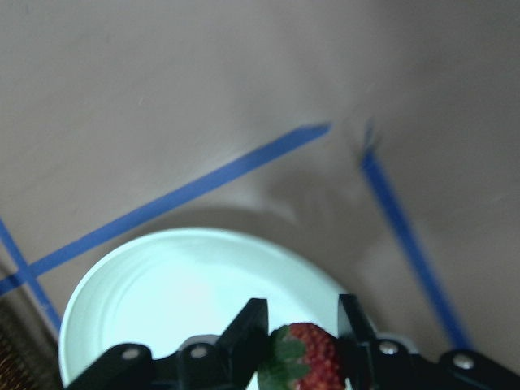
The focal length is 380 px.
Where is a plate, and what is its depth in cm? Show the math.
Position in the image: (174, 284)
Edge pixels: (63, 317), (319, 269)
Size in the image = sqrt((319 - 63)**2 + (317 - 269)**2) = 260 px
True size ~ 15.6 cm
Distance from the camera = focal length * true size / size in the image = 380 * 15.6 / 260 = 22.8 cm
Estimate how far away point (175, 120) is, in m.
0.22
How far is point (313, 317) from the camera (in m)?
0.14
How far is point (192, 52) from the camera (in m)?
0.21
